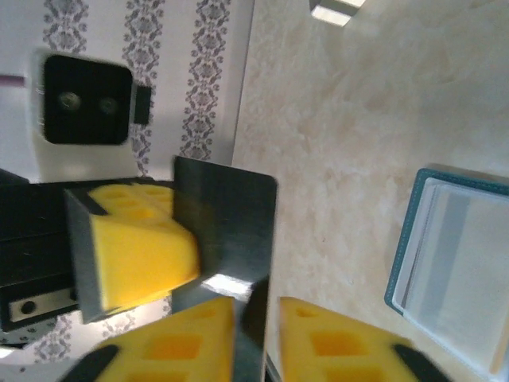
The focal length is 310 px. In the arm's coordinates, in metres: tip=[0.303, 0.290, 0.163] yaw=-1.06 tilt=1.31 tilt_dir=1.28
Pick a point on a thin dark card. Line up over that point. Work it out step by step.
Thin dark card: at (227, 231)
Going straight down, the gripper lands at: (256, 312)
Gap right in the image ≈ 0.004 m
Gap up in the image ≈ 0.023 m
Image right, in the arm's axes = (cos(yaw), sin(yaw)) = (cos(-1.06), sin(-1.06)) = (0.489, -0.872)
Image up, in the arm's axes = (-sin(yaw), cos(yaw)) = (0.872, 0.489)
Move = gap right · image right + gap up · image up = 0.004 · (0.489, -0.872) + 0.023 · (0.872, 0.489) = (0.022, 0.008) m
Goal = tip + move = (0.303, 0.290) + (0.022, 0.008) = (0.325, 0.298) m
Length of the move = √(0.022² + 0.008²) = 0.023 m
Lined up to begin with (within 0.02 m)? 0.023 ≥ 0.02, so no
